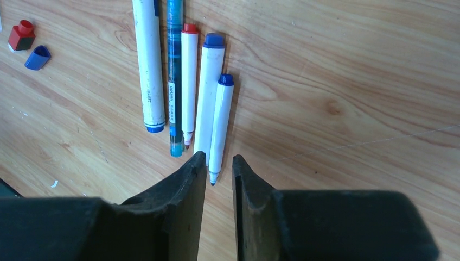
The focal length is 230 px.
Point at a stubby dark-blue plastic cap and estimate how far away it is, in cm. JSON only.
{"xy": [225, 81], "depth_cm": 13.7}
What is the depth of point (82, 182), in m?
0.291
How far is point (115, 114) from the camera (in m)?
0.209
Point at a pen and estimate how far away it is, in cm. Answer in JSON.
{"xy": [146, 10], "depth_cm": 13.9}
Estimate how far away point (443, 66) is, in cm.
9.7
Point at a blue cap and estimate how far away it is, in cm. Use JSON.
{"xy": [40, 55], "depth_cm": 21.3}
